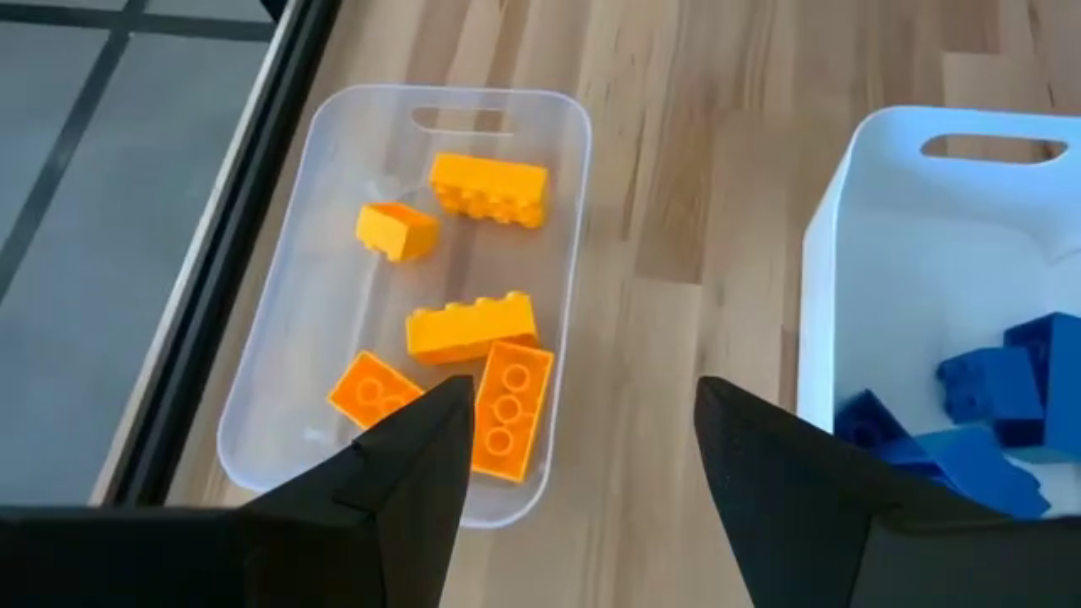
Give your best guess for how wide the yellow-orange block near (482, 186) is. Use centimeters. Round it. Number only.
3
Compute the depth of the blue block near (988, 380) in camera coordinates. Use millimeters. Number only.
242
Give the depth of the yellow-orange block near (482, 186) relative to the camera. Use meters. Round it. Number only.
0.30
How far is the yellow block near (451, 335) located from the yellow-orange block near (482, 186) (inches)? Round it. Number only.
3
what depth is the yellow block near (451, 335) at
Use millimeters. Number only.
277
